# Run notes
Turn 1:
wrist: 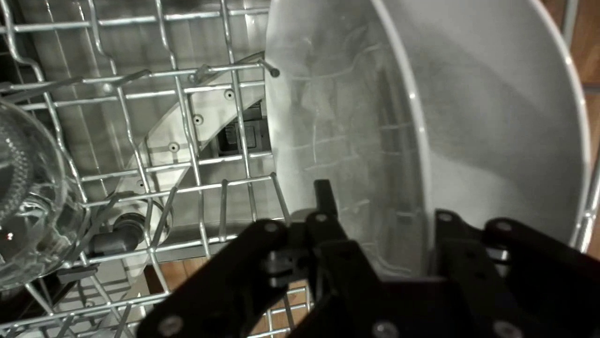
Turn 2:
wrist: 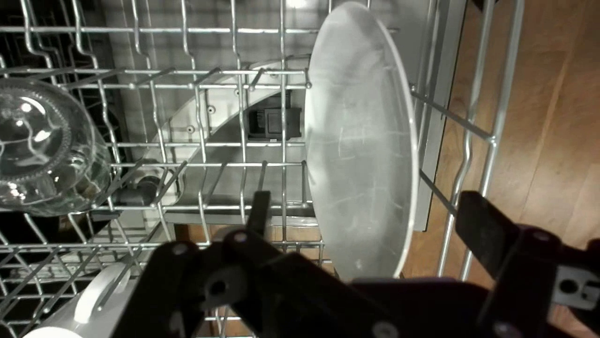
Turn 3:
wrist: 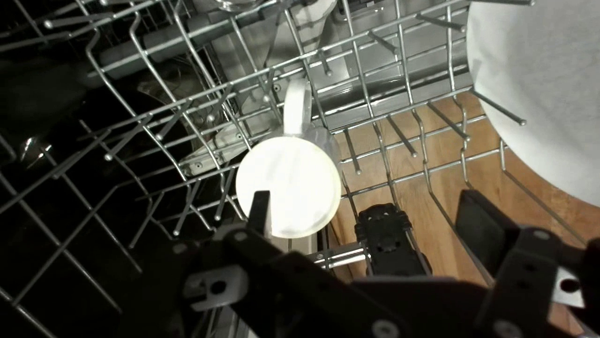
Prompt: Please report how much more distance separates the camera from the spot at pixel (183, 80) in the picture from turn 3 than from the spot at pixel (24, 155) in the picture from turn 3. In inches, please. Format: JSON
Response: {"value_in": 14.1}

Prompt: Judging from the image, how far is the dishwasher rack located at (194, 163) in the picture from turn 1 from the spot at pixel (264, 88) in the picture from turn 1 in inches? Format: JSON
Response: {"value_in": 3.2}

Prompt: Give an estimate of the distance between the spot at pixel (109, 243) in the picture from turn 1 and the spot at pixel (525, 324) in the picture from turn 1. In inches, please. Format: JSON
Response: {"value_in": 11.1}

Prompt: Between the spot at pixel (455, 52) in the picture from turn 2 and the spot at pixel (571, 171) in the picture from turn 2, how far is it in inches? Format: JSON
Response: {"value_in": 24.5}

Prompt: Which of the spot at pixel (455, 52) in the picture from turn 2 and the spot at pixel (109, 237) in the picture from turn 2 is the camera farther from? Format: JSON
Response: {"value": "spot at pixel (455, 52) in the picture from turn 2"}

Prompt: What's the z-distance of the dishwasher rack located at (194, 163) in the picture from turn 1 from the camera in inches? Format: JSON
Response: {"value_in": 10.8}

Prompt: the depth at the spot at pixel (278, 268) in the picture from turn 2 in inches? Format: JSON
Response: {"value_in": 3.6}

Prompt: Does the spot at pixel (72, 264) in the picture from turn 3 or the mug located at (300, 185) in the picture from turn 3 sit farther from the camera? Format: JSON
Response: {"value": "spot at pixel (72, 264) in the picture from turn 3"}

